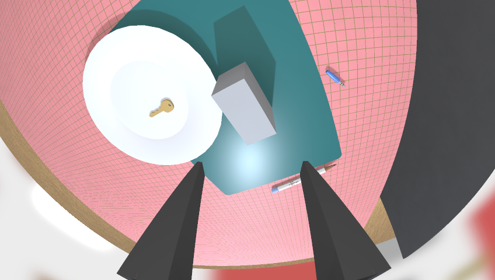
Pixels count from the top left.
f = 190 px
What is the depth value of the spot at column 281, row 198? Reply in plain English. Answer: 40.6cm.
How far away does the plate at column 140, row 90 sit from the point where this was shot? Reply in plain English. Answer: It's about 23.8cm away.
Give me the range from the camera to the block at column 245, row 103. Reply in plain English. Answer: Somewhere near 19.5cm.
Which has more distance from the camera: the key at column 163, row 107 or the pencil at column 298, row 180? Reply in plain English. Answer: It would be the pencil.
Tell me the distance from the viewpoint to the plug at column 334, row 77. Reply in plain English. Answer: 22.3cm from the camera.
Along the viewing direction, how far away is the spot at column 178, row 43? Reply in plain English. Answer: That's 19.0cm.
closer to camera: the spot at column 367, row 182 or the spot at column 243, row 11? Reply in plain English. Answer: The spot at column 243, row 11, I think.
